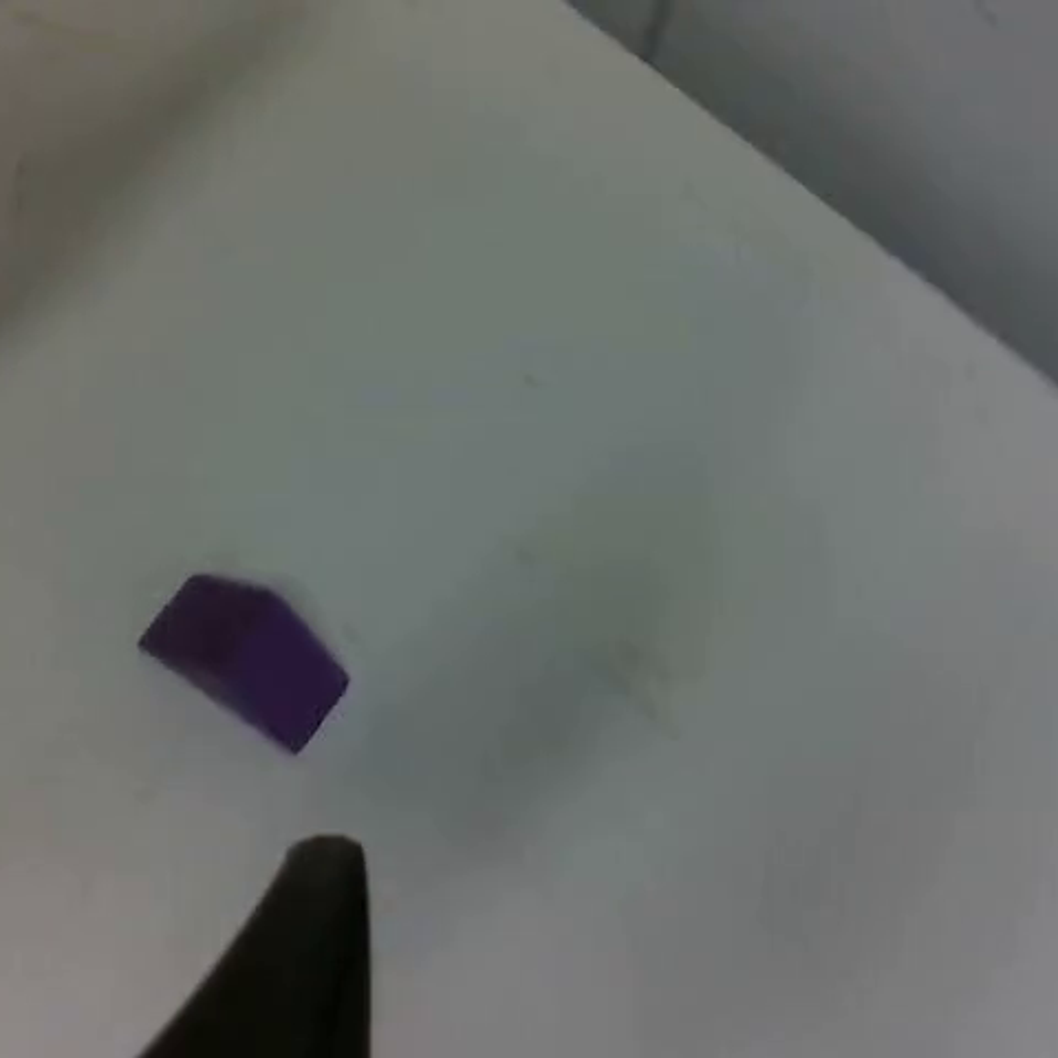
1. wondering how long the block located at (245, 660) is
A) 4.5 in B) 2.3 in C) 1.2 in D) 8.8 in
B
